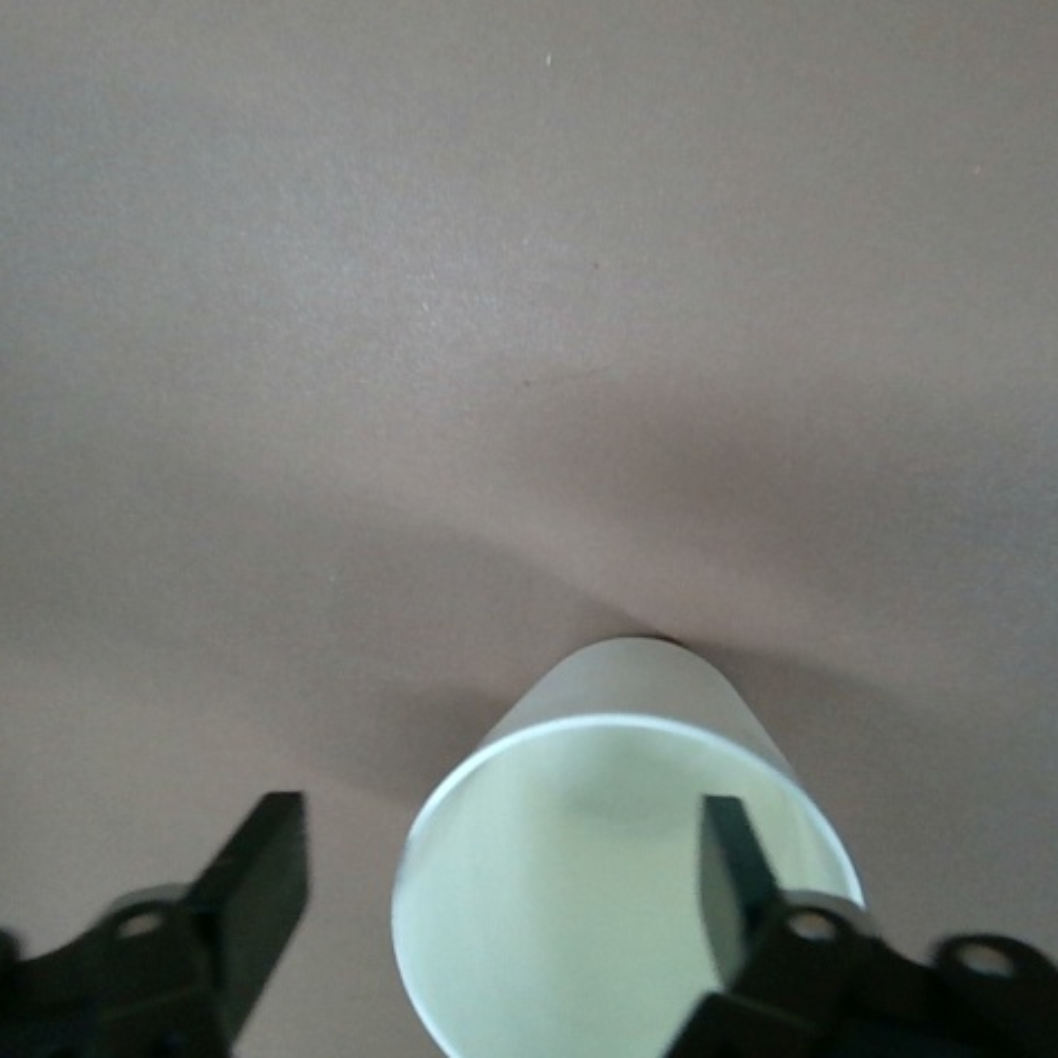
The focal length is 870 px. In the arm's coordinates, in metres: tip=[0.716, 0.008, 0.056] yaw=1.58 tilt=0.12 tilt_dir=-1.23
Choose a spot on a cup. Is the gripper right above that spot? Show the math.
Cup: at (551, 940)
Going straight down, the gripper lands at: (541, 741)
Offset right in the image ≈ 0.008 m
Offset up in the image ≈ -0.027 m
Image right, in the arm's axes = (cos(yaw), sin(yaw)) = (cos(1.58), sin(1.58)) = (-0.009, 1.000)
Image up, in the arm's axes = (-sin(yaw), cos(yaw)) = (-1.000, -0.009)
Move = offset right · image right + offset up · image up = 0.008 · (-0.009, 1.000) + (-0.027) · (-1.000, -0.009) = (0.027, 0.008) m
Target = tip + move = (0.716, 0.008) + (0.027, 0.008) = (0.743, 0.016) m
Length of the move = √(0.027² + 0.008²) = 0.028 m
Lined up (within 0.02 m)? 0.028 ≥ 0.02, so no
